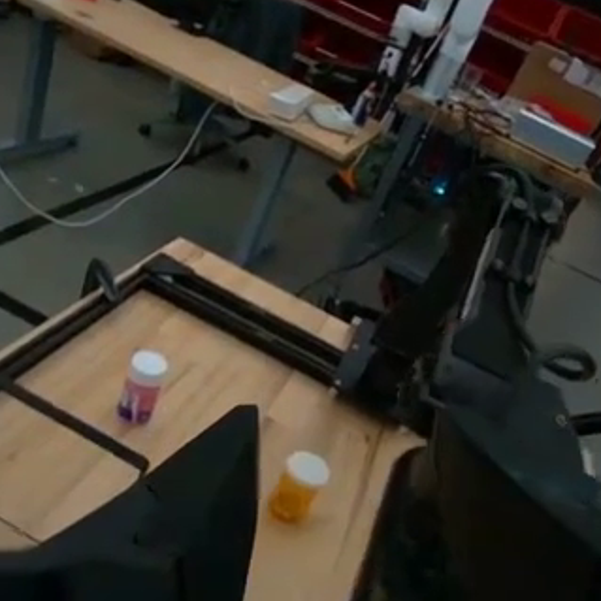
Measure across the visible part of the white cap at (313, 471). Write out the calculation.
Actual size ≈ 4.8 cm
Edge pixels: (287, 458), (329, 479)
Size in the image = sqrt((329 - 287)^2 + (479 - 458)^2) = 47 px
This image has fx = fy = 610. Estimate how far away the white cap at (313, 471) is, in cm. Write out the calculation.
Depth = focal length * actual size / size in the image = 610 * 4.8 / 47 = 62.3 cm
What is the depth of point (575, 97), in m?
2.71
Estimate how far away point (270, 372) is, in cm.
83.3
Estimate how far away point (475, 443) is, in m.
0.09
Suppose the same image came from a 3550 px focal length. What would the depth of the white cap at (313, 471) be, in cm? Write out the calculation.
Depth = focal length * actual size / size in the image = 3550 * 4.8 / 47 = 362.6 cm
